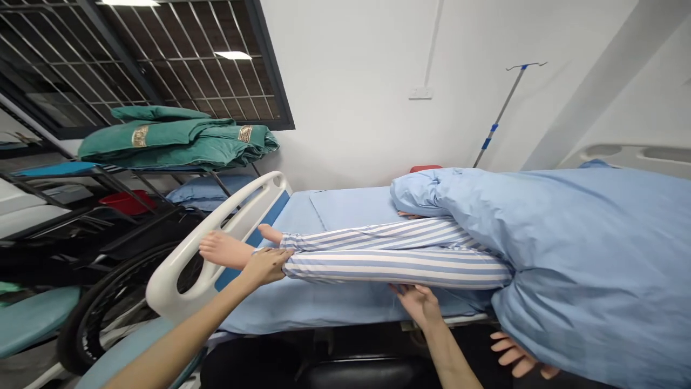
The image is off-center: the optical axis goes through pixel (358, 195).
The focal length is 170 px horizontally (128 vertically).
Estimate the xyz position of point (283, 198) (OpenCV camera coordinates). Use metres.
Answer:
(-0.460, 0.025, 1.035)

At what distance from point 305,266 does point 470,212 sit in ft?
1.707

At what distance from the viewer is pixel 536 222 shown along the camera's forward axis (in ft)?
1.307

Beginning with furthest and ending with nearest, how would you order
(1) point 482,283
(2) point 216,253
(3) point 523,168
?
(3) point 523,168 → (1) point 482,283 → (2) point 216,253

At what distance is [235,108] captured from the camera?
1.334 meters

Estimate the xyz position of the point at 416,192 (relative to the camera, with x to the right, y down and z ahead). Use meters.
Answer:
(0.258, -0.014, 0.754)

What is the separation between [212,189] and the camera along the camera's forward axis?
1.301 meters

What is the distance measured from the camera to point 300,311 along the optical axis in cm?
48.9

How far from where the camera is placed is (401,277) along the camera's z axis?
397 millimetres

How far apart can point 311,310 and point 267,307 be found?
0.138 metres

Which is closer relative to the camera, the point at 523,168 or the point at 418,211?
the point at 418,211

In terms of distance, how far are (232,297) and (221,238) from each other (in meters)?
0.162

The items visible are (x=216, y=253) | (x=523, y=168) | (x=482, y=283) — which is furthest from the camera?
(x=523, y=168)

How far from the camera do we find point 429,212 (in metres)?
0.781

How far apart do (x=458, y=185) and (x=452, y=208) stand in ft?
0.371

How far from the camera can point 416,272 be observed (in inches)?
15.56

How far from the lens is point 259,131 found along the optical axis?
1.101m

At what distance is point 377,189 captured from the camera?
118.7 centimetres

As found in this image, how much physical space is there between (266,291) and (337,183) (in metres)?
1.054

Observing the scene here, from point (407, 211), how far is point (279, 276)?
675mm

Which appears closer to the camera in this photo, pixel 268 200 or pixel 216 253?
pixel 216 253

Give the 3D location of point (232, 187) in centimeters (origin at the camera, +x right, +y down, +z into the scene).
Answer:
(-110.8, -9.5, 147.3)

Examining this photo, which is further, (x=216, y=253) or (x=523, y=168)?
(x=523, y=168)
